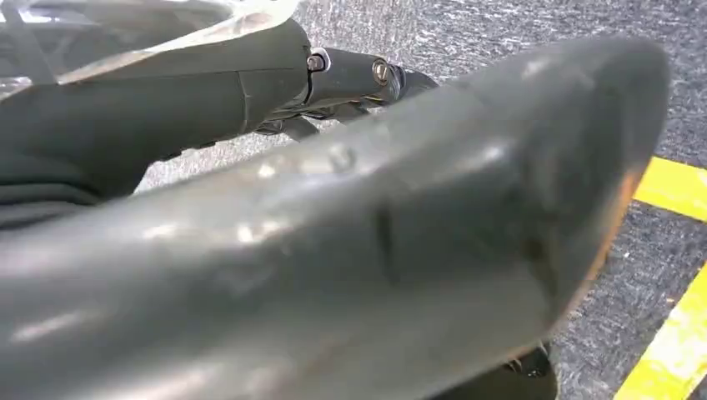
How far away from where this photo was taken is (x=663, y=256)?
46.2 cm

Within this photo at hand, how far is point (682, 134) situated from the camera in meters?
0.439

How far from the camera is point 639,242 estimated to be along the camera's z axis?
475 mm

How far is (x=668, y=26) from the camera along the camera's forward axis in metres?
0.441

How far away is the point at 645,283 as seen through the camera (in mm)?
475

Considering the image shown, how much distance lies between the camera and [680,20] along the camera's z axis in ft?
1.425

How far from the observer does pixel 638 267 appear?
478mm
